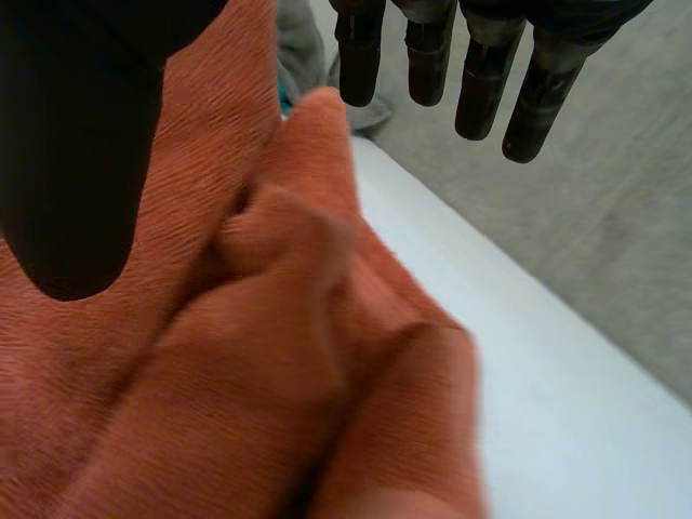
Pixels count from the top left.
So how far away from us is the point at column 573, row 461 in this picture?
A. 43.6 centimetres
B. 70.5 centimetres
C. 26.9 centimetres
C
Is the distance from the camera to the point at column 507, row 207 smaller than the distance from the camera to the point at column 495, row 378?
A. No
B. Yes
A
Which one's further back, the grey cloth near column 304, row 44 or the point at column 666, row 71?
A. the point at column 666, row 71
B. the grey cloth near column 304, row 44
B
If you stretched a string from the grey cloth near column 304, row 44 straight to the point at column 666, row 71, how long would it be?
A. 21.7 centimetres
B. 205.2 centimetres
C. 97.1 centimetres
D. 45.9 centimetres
D
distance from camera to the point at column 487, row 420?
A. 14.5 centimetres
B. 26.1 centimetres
B
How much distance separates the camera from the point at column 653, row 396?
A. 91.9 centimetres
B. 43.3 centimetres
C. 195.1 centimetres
B
